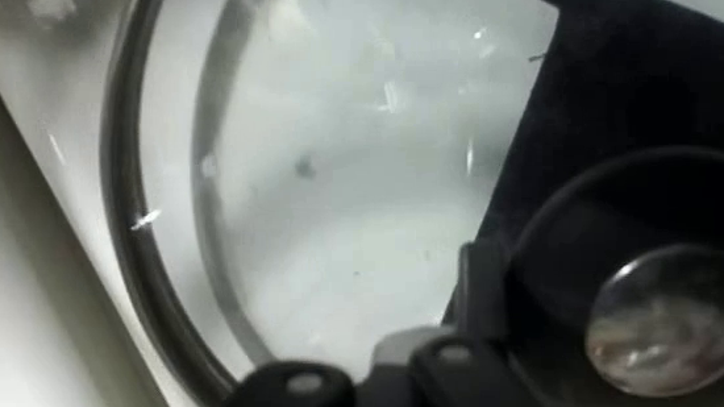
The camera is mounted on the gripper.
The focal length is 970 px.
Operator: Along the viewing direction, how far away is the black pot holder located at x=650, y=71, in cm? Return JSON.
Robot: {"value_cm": 20.4}
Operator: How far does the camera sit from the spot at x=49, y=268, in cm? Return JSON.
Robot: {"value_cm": 22.6}
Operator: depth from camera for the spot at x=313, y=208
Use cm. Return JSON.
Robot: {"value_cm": 22.0}
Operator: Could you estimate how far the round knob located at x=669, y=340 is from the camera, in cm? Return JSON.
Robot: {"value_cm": 15.0}
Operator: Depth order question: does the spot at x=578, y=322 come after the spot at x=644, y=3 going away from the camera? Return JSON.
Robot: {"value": false}
